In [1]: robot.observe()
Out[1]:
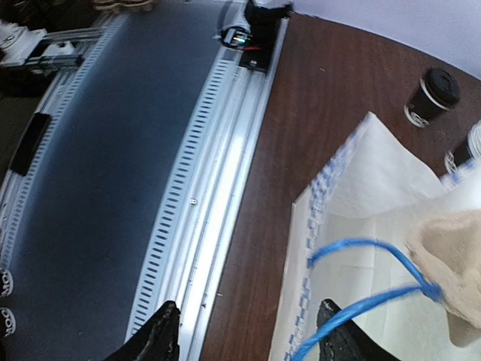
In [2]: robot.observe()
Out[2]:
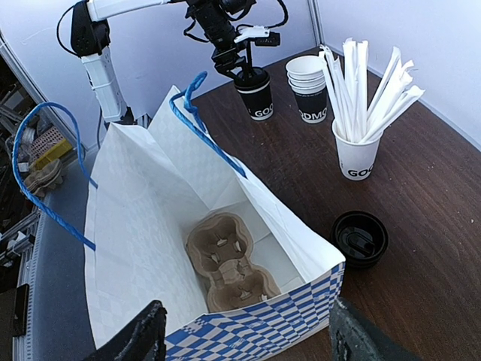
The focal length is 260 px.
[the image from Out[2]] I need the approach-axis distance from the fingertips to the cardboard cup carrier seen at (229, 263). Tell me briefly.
Approximately 23.1 centimeters.
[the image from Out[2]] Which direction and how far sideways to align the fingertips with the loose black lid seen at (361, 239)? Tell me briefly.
Close to 17.5 centimeters right.
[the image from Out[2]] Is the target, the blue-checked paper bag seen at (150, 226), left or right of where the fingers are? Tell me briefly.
Left for the blue-checked paper bag seen at (150, 226).
